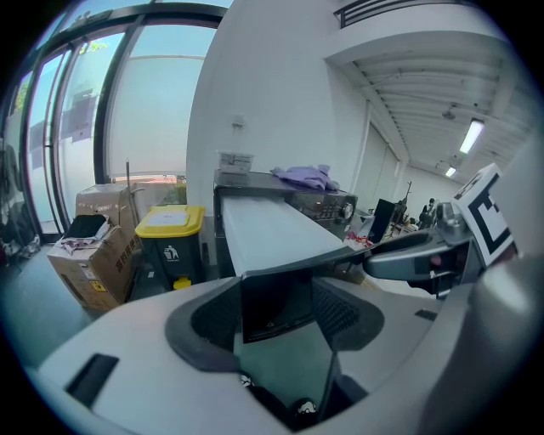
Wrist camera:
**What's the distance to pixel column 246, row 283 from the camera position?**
Approx. 8.3 centimeters

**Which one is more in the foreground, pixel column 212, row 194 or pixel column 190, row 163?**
Pixel column 190, row 163

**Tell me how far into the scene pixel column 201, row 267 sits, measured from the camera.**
Approx. 78.6 centimeters

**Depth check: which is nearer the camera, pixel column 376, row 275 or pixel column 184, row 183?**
Pixel column 376, row 275

